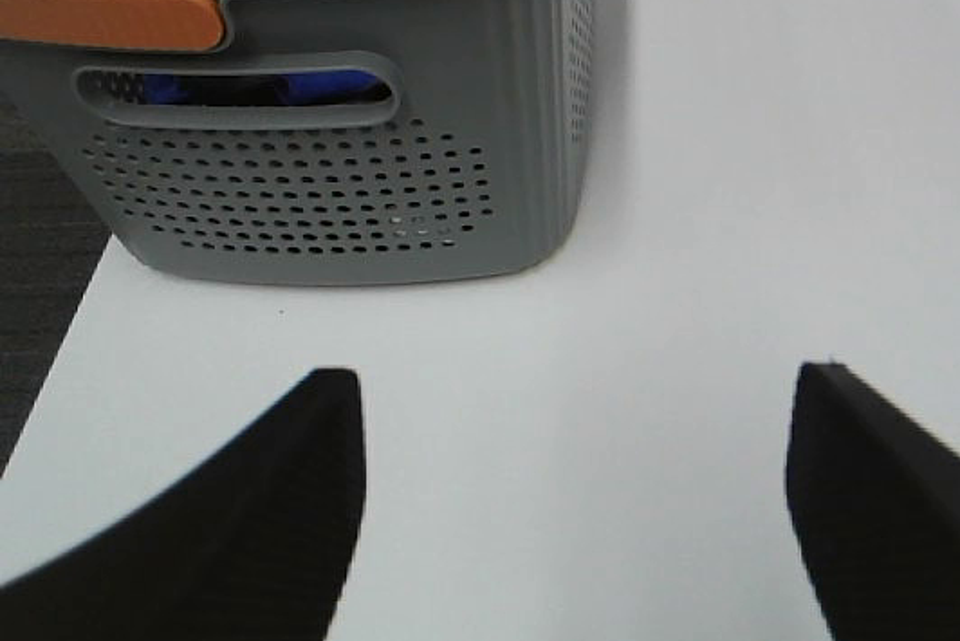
> Is the arm lined up on the grey perforated basket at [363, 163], give or take 3.8cm?
No
> How far is the orange handle in front of your fingers, counting only the gripper's forward direction?
About 20cm
> alignment move for the orange handle?
Left by 15cm, then up by 3cm
> Forward distance along the gripper's axis, fingertips to the grey perforated basket?
About 25cm
